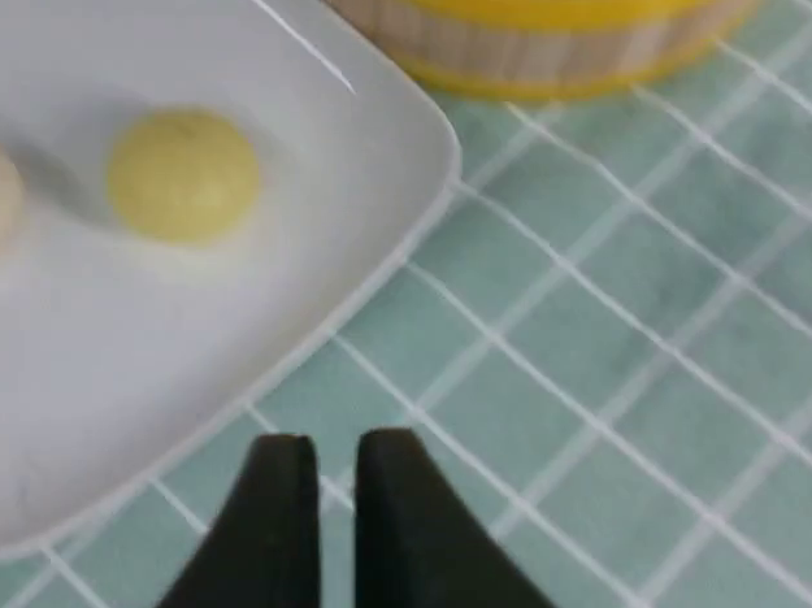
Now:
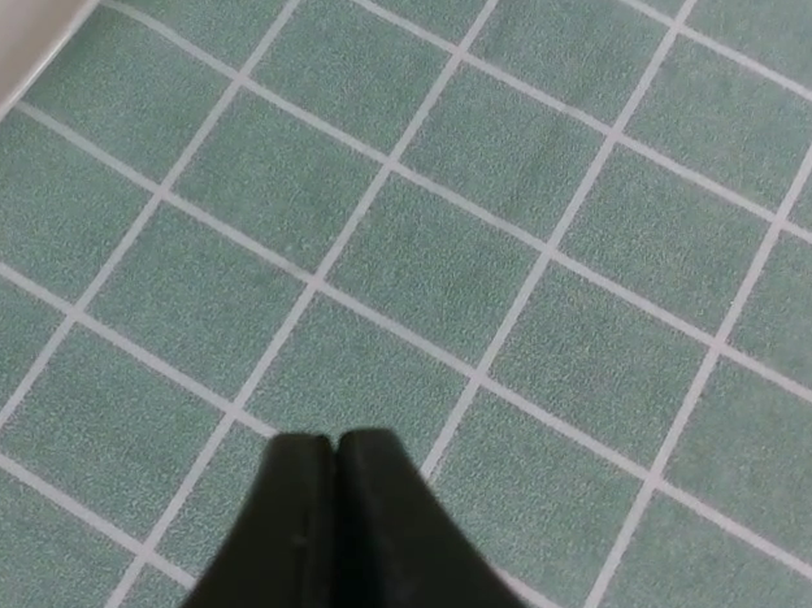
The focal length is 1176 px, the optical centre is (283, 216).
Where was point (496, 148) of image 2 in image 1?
[615, 518]
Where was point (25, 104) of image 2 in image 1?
[251, 407]
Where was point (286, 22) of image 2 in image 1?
[462, 373]
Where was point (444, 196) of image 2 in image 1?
[565, 551]
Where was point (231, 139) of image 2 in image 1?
hidden
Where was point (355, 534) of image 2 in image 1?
on the gripper
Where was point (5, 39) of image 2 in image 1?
[243, 348]
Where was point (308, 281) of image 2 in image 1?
hidden
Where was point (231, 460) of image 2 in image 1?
out of view
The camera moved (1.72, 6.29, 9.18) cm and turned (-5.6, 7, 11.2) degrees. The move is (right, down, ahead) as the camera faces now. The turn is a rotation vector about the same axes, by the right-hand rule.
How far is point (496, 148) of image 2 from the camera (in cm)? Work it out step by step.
Same point in image 1: (615, 518)
Lens distortion: small
Corrected for the turn = (615, 518) rotated by (5.6, -7, -11.2) degrees = (499, 339)
Shift in y = 339 − 148 = 191 px
Pixels from centre = 339 − 216 = 123 px
Depth = (focal length × move down − pixels from centre × move ahead) / shift = (1176 × 6.29 − 123 × 9.18) / 191 = (7397.04 − 1129.14) / 191 = 6267.9 / 191 = 32.8 cm
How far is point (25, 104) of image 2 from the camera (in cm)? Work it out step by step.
Same point in image 1: (251, 407)
Lens distortion: small
Corrected for the turn = (251, 407) rotated by (5.6, -7, -11.2) degrees = (135, 309)
Shift in y = 309 − 104 = 205 px
Pixels from centre = 309 − 216 = 93 px
Depth = (focal length × move down − pixels from centre × move ahead) / shift = (1176 × 6.29 − 93 × 9.18) / 205 = (7397.04 − 853.74) / 205 = 6543.3 / 205 = 31.9 cm
